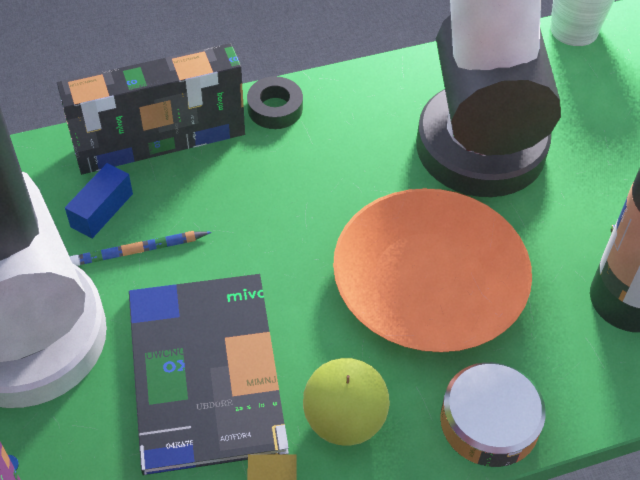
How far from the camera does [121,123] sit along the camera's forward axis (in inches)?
39.41

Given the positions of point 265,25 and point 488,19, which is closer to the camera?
point 488,19

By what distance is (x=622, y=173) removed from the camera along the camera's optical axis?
3.461ft

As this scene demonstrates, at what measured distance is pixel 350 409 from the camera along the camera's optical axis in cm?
82.2

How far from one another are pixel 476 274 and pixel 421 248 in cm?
5.9

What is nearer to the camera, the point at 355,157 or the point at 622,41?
the point at 355,157

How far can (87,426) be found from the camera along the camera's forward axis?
2.871 ft

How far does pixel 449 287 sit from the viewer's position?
3.157ft

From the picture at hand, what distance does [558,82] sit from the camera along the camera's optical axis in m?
1.131

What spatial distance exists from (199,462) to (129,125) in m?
0.346

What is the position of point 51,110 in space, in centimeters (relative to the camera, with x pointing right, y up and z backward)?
(-61.2, 29.5, -234.0)

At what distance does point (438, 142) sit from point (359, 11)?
1.602m

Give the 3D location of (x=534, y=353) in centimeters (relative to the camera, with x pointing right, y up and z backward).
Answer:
(19.4, -10.2, -92.6)

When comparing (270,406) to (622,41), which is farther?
(622,41)

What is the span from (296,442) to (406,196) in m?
0.272

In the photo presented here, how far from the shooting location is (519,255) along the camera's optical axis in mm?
964

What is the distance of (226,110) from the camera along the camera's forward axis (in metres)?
1.037

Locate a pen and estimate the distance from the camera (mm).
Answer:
(136, 247), 976 mm
